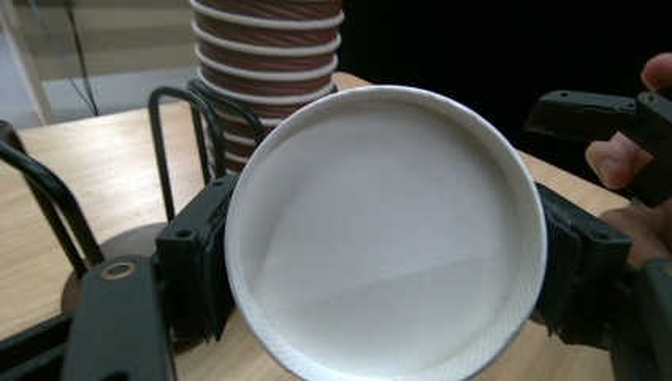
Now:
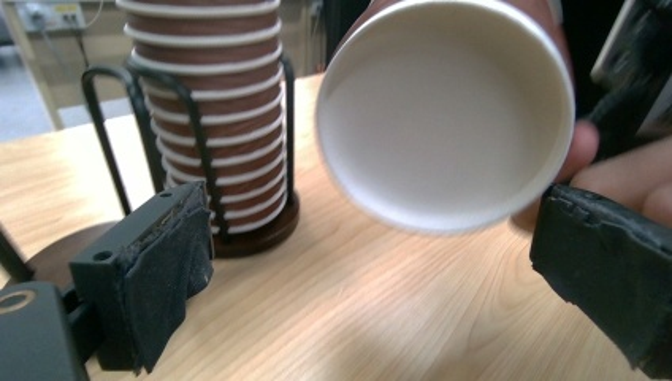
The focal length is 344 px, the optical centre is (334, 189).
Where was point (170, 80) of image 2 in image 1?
[240, 107]
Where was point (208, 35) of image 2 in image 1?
[282, 70]
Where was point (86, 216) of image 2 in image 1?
[125, 217]
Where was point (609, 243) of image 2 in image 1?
on the gripper
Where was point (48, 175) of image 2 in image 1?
[77, 170]
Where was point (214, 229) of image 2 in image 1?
hidden
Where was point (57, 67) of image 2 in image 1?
[44, 38]
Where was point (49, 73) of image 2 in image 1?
[35, 44]
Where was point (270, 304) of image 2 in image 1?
hidden
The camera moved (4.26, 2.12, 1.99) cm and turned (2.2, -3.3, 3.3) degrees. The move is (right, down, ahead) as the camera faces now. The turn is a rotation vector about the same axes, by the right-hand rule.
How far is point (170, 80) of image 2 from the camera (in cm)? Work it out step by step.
Same point in image 1: (240, 107)
Lens distortion: small
With the camera's turn undone = (240, 107) rotated by (-2.2, 3.3, -3.3) degrees = (258, 127)
Parallax in x = 258 - 170 = 88 px
Pixels from centre = 258 - 334 = -76 px
Depth = (focal length * move right - pixels from centre * move ahead) / parallax = (344 * 4.26 - (-76) * 1.99) / 88 = (1465.44 - (-151.24)) / 88 = 1616.68 / 88 = 18.4 cm
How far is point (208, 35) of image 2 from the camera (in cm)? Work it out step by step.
Same point in image 1: (282, 70)
Lens distortion: small
With the camera's turn undone = (282, 70) rotated by (-2.2, 3.3, -3.3) degrees = (296, 88)
Parallax in x = 296 - 208 = 88 px
Pixels from centre = 296 - 334 = -38 px
Depth = (focal length * move right - pixels from centre * move ahead) / parallax = (344 * 4.26 - (-38) * 1.99) / 88 = (1465.44 - (-75.62)) / 88 = 1541.06 / 88 = 17.5 cm
